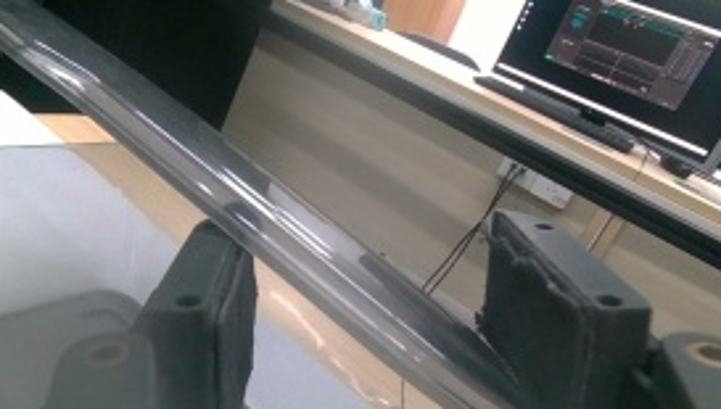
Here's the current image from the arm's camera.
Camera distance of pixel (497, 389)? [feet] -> Around 0.3 ft
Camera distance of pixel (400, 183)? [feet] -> Around 5.0 ft
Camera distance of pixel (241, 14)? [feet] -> Around 4.1 ft
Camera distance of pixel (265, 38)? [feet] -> Around 5.4 ft
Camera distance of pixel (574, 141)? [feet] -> Around 4.3 ft
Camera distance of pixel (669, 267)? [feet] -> Around 4.2 ft
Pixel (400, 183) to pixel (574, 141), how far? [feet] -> Around 1.4 ft
